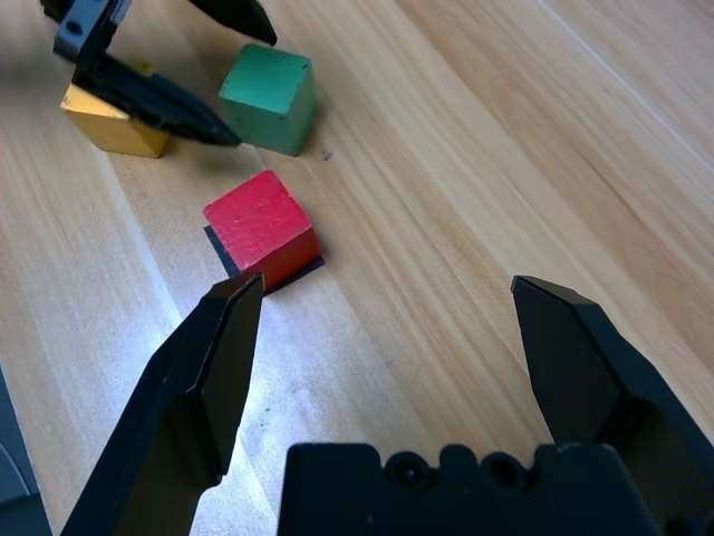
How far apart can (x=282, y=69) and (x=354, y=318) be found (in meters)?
0.142

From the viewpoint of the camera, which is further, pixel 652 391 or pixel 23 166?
pixel 23 166

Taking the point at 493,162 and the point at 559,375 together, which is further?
the point at 493,162

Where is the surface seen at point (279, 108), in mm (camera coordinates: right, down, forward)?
(-39, -84, 234)

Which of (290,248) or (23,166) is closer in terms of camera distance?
(290,248)

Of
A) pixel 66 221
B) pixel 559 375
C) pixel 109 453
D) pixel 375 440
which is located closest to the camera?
pixel 109 453

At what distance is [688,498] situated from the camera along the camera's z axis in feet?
0.221

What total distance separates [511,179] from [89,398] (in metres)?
0.257

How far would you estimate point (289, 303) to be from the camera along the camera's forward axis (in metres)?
0.236

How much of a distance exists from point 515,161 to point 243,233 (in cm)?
16.6

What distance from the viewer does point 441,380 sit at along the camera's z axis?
0.218 m

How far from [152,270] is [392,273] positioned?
0.434ft

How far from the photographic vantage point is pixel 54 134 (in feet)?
0.902

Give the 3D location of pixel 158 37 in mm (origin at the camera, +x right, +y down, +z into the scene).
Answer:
(-134, -159, 304)

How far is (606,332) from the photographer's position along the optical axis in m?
0.092

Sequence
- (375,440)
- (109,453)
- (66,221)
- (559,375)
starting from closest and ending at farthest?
(109,453) < (559,375) < (375,440) < (66,221)

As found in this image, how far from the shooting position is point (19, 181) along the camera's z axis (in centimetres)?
26.3

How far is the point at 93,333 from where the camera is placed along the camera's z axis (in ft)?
0.757

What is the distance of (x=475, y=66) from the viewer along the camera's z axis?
292mm

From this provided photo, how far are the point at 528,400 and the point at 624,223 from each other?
116mm

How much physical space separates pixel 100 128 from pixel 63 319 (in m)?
0.107

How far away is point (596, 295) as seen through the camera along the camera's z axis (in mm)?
231

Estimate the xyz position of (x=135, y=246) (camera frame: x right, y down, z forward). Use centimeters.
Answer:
(-12.3, -1.1, 24.8)
